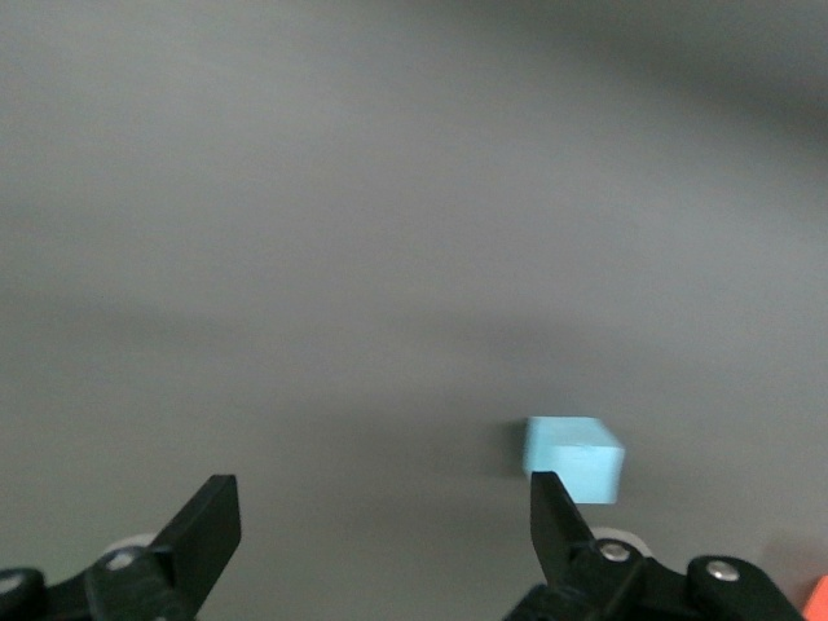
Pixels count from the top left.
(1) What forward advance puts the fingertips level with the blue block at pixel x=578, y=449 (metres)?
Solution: 0.243 m
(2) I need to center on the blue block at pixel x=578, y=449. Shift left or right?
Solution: right
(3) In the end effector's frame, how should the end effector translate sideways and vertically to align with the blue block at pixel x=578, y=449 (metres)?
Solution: right 0.142 m, down 0.069 m
